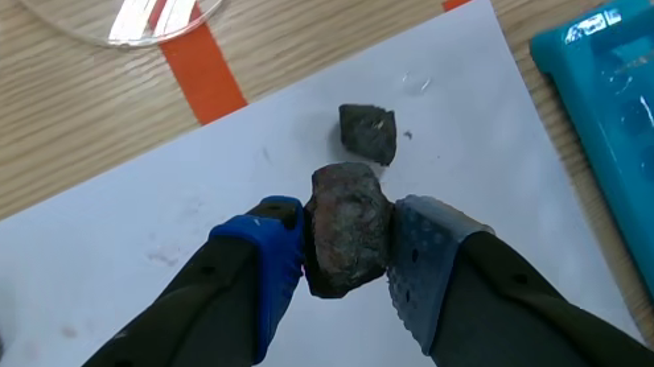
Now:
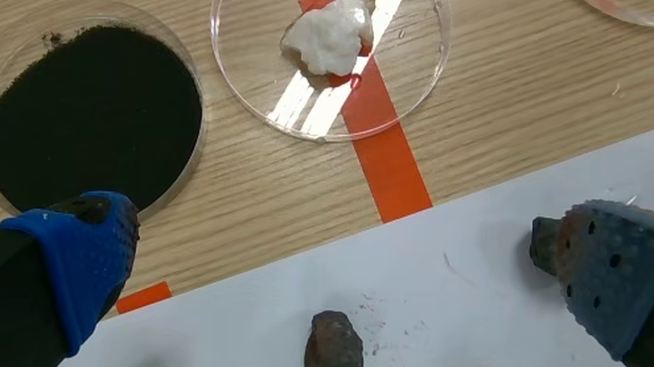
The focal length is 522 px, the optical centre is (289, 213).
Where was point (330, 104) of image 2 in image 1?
[130, 7]
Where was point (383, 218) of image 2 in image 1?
[200, 121]
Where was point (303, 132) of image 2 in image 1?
[105, 39]
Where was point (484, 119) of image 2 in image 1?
[289, 14]
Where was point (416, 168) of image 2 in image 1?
[228, 67]
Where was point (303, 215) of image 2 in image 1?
[116, 127]
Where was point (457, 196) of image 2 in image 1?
[271, 92]
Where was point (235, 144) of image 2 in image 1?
[30, 57]
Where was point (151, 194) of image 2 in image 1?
out of view
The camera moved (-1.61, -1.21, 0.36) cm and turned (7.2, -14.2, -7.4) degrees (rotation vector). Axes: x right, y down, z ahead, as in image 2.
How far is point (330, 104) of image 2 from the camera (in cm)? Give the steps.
Same point in image 1: (130, 7)
Lens distortion: small
Without the rotation = (130, 7) rotated by (-7.2, 14.2, 7.4) degrees = (289, 76)
Parallax in x = 289 - 330 = -41 px
Pixels from centre = 289 - 289 = 0 px
Depth = (focal length * move right - pixels from centre * move ahead) / parallax = (522 * (-1.61) - 0 * 0.36) / (-41) = (-840.42 - 0) / (-41) = -840.42 / (-41) = 20.5 cm
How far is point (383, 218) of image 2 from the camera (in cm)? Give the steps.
Same point in image 1: (200, 121)
Lens distortion: small
Without the rotation = (200, 121) rotated by (-7.2, 14.2, 7.4) degrees = (339, 186)
Parallax in x = 339 - 383 = -44 px
Pixels from centre = 339 - 289 = 50 px
Depth = (focal length * move right - pixels from centre * move ahead) / parallax = (522 * (-1.61) - 50 * 0.36) / (-44) = (-840.42 - 18) / (-44) = -858.42 / (-44) = 19.5 cm
